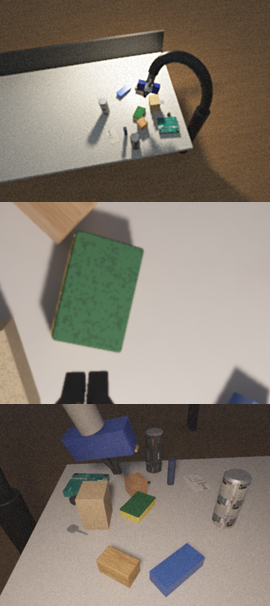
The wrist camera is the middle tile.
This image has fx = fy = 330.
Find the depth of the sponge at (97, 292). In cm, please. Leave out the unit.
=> 25.3
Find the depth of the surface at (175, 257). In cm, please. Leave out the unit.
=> 30.0
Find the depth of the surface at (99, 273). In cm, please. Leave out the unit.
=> 25.3
